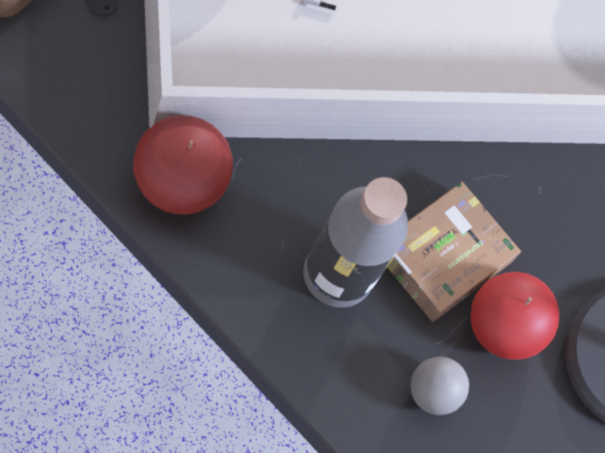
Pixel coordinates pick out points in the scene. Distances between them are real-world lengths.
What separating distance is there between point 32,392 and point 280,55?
93.5cm

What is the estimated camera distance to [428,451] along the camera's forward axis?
1509 millimetres

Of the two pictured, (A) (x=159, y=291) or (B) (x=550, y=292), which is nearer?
(B) (x=550, y=292)

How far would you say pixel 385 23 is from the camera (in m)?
1.62

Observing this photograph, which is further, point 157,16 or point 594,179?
point 594,179

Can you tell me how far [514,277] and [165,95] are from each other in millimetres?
291

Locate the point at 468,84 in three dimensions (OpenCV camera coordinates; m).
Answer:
(0.132, -0.113, 1.620)

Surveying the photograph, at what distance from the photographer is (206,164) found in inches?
58.49

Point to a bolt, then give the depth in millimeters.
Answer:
(319,4), 1612 millimeters

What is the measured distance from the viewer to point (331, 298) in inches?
59.88

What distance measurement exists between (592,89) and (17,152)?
3.473ft

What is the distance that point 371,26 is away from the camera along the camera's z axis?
1.62 meters

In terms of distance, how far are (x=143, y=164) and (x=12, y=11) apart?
17.4cm

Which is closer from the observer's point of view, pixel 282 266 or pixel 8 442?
pixel 282 266

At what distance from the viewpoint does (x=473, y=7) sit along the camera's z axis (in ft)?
5.40

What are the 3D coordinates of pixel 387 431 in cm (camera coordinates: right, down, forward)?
(6.3, 15.2, 150.9)

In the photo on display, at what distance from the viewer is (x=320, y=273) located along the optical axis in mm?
1499

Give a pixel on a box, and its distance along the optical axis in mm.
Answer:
[451, 251], 1542 mm

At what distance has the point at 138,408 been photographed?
95.90 inches
